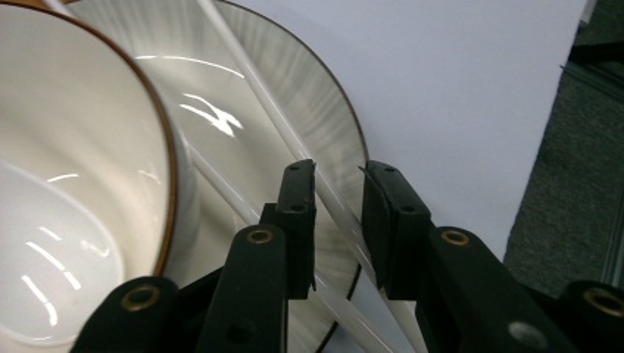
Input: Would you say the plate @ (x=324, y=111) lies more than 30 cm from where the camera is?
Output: No.
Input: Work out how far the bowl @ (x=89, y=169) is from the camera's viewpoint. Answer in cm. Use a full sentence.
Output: The distance between the lens and the bowl @ (x=89, y=169) is 12.3 cm.
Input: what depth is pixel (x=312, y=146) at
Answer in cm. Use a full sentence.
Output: The camera depth at pixel (x=312, y=146) is 14.0 cm.
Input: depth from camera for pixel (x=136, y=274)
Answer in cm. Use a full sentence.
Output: The camera sees pixel (x=136, y=274) at a depth of 11.3 cm.
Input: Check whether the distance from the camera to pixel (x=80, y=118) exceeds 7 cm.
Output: Yes.
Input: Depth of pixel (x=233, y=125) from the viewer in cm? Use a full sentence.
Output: The distance between the lens and pixel (x=233, y=125) is 15.0 cm.
